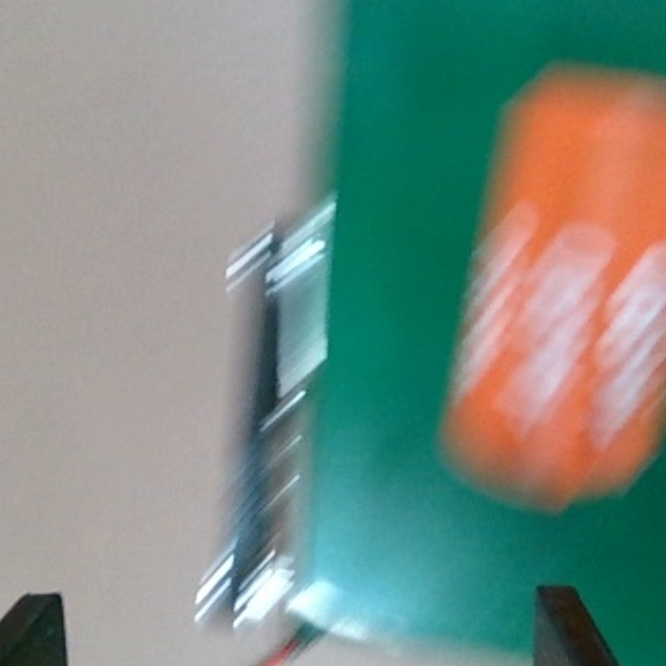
Query: Before grasping, in my camera's picture, do I need to go up or down to point straight at the orange cylinder? Answer in a sentence.
Result: Pointing the TCP at the orange cylinder means moving it in the image up.
Query: Which side of the fingers is the orange cylinder on, and how far over? Round it. Answer in a sentence.
Result: Relative to the jaws, the side-to-side position of the orange cylinder is 3 inches to the right.
